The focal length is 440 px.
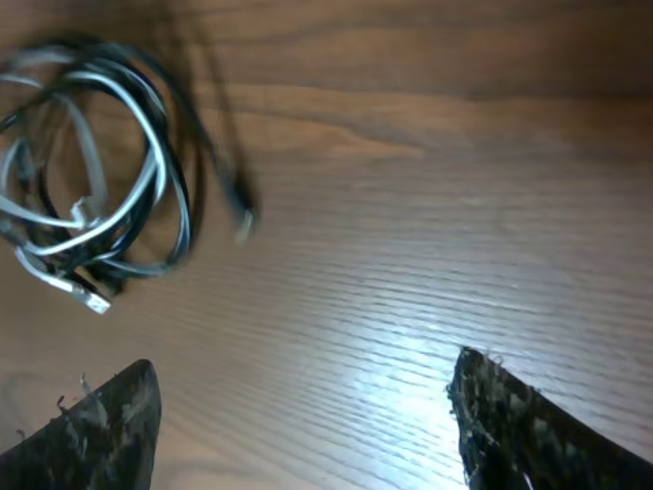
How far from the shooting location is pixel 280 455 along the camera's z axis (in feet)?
0.779

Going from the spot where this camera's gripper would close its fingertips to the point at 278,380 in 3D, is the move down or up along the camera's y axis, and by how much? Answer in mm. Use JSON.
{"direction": "down", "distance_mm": 36}

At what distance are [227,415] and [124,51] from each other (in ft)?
0.719

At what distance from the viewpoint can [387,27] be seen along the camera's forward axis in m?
0.176

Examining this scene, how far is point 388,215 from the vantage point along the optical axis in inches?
7.42

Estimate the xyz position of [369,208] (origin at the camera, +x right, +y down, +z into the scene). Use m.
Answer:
(0.018, -0.016, 0.192)

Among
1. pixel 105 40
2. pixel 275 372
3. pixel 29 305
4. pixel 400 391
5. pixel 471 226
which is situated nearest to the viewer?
pixel 471 226

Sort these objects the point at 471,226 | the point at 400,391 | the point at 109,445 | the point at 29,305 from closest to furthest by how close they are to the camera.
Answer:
the point at 109,445 < the point at 471,226 < the point at 400,391 < the point at 29,305

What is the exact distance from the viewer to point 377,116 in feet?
0.603

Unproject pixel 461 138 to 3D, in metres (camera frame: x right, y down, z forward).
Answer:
(0.051, -0.040, 0.170)

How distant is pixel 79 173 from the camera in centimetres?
28.3

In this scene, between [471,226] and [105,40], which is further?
[105,40]

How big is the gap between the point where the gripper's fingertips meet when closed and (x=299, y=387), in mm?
135

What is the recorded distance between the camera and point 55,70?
0.278m

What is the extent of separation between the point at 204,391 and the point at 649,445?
0.209 metres

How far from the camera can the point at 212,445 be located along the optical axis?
262 millimetres

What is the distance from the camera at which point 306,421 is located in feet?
0.739

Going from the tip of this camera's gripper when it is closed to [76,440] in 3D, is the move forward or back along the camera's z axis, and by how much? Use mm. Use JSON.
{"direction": "back", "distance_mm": 33}

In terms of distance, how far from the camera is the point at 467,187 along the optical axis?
0.172 m

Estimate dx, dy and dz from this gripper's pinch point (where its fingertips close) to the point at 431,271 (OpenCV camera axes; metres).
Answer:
(0.050, -0.024, 0.089)

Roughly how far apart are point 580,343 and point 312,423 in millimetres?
128

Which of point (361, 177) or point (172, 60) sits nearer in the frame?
point (361, 177)

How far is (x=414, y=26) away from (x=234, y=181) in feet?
0.357

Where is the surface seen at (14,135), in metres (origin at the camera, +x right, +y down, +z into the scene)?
(-0.234, -0.082, 0.312)

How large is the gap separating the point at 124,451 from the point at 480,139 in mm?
151

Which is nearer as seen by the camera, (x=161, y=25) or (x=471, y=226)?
(x=471, y=226)

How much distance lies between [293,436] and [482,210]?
149mm
